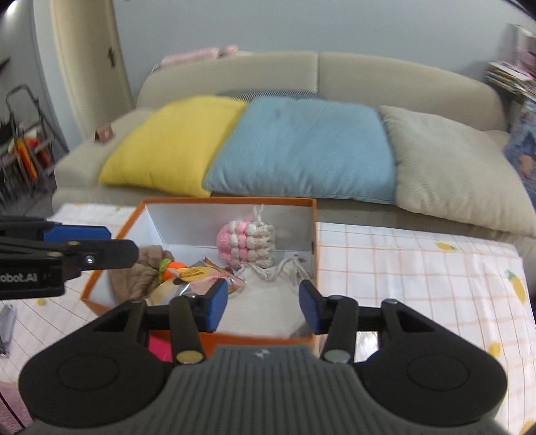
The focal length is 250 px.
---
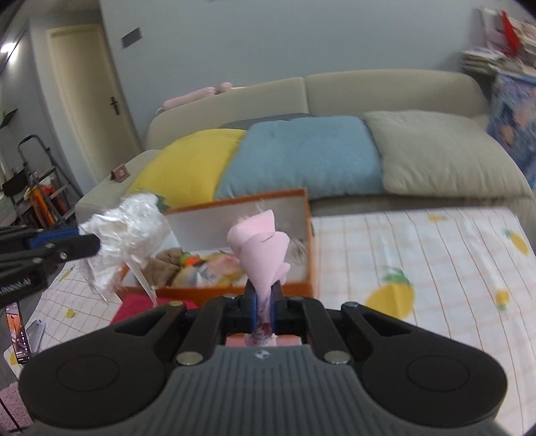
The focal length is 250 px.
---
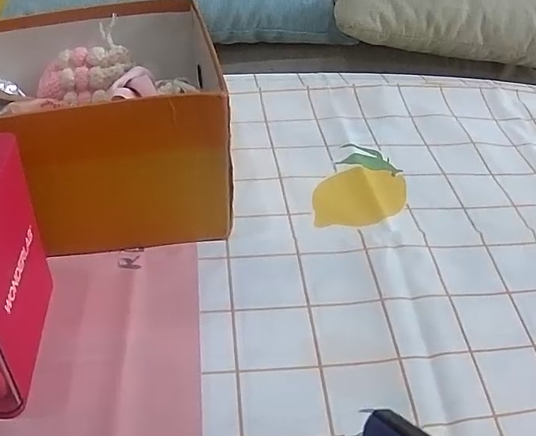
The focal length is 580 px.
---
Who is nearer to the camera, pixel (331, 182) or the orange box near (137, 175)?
The orange box near (137, 175) is closer to the camera.
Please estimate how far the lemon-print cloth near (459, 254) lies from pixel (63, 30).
I'd say 391 millimeters.
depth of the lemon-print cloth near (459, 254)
Roughly 418 millimeters.
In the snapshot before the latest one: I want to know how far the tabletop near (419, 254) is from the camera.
380 millimeters.
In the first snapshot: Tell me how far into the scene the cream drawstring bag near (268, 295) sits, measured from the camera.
Estimated at 323 millimeters.
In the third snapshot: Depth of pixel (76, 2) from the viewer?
632 millimeters from the camera.
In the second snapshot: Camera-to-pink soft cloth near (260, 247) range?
That's 133 millimeters.
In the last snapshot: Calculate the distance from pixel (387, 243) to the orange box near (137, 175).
It's about 184 millimeters.
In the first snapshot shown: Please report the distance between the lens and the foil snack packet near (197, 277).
About 306 millimeters.
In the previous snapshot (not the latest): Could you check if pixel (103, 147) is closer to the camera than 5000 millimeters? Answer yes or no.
Yes.
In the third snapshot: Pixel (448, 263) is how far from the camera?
I'd say 411 millimeters.
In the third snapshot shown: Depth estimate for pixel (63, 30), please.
Maybe 504 millimeters.
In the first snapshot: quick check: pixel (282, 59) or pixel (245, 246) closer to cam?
Pretty sure it's pixel (245, 246).
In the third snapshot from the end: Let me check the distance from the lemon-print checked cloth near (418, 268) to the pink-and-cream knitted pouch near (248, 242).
That's roughly 295 millimeters.
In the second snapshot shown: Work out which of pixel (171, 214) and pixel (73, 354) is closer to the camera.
Pixel (73, 354), it seems.
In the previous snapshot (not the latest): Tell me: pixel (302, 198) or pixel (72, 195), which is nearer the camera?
pixel (302, 198)
